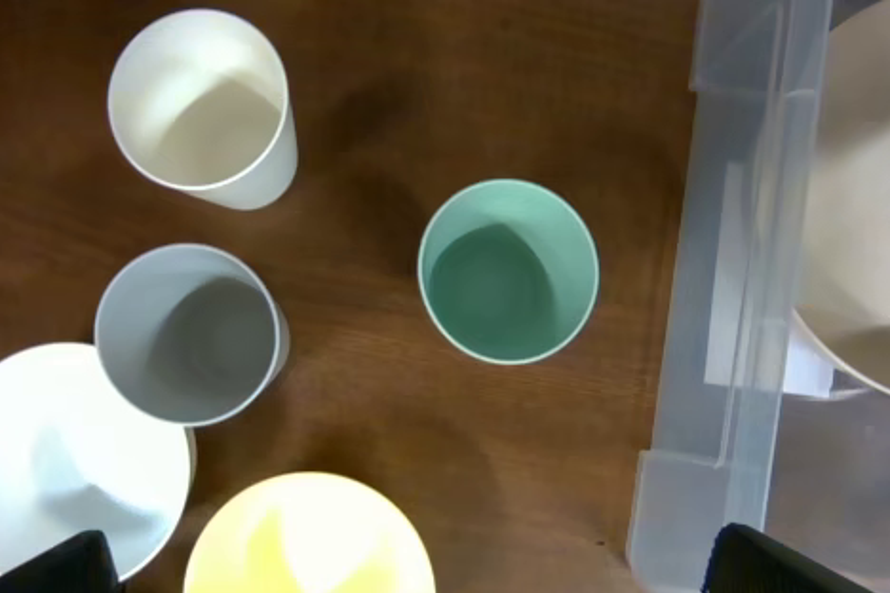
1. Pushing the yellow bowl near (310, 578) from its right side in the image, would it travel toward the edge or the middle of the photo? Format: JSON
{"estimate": "the edge"}
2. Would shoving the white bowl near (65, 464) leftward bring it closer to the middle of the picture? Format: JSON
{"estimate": "no"}
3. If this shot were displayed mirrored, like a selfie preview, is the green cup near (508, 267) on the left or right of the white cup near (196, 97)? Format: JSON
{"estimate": "left"}
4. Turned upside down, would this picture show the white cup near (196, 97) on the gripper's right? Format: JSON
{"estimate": "yes"}
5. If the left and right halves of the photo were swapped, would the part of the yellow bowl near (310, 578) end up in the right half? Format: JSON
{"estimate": "yes"}
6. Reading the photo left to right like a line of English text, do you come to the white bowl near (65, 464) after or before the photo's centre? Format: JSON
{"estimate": "before"}
